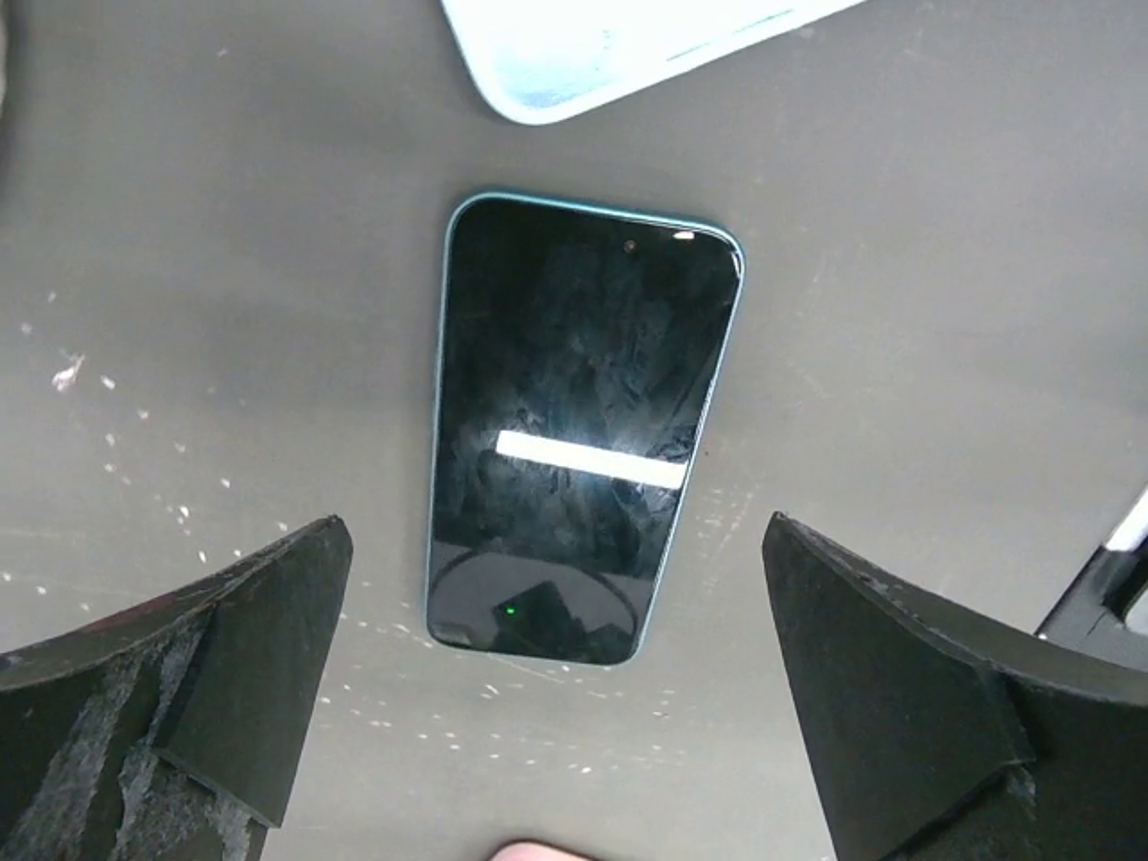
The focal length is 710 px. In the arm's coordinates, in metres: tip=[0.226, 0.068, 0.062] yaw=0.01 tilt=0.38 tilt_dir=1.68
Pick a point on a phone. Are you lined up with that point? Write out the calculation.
Phone: at (583, 330)
Going straight down, the gripper lands at: (565, 425)
Error right in the image ≈ 0.004 m
Error up in the image ≈ 0.027 m
Image right, in the arm's axes = (cos(yaw), sin(yaw)) = (cos(0.01), sin(0.01)) = (1.000, 0.010)
Image up, in the arm's axes = (-sin(yaw), cos(yaw)) = (-0.010, 1.000)
Move = error right · image right + error up · image up = 0.004 · (1.000, 0.010) + 0.027 · (-0.010, 1.000) = (0.004, 0.027) m
Goal = tip + move = (0.226, 0.068) + (0.004, 0.027) = (0.230, 0.095) m
Distance to move = √(0.004² + 0.027²) = 0.027 m
Lined up (within 0.02 m)? 0.027 ≥ 0.02, so no
